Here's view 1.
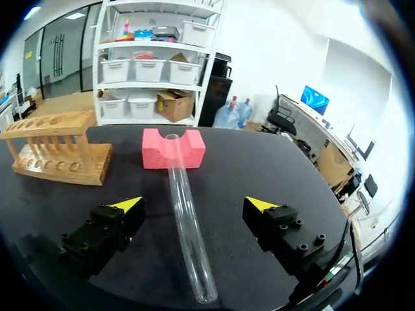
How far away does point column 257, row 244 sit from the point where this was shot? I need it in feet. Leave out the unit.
0.4

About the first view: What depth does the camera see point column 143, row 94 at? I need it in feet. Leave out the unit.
4.3

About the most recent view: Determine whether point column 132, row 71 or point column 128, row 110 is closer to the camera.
point column 132, row 71

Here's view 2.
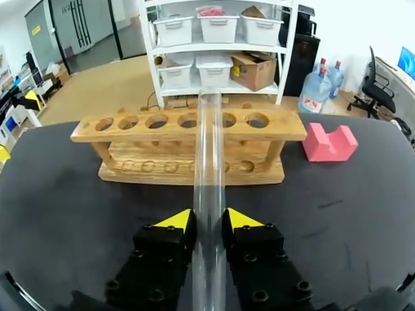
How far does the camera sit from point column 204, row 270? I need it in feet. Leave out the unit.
0.3

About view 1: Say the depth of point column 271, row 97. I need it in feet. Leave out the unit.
6.9

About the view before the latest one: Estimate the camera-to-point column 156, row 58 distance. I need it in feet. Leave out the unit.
3.9

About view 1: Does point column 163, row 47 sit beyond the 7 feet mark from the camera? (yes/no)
No

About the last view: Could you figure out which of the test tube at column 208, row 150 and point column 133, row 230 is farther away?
point column 133, row 230

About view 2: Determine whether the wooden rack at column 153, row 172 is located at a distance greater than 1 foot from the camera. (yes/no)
No

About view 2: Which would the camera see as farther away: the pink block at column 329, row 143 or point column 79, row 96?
point column 79, row 96

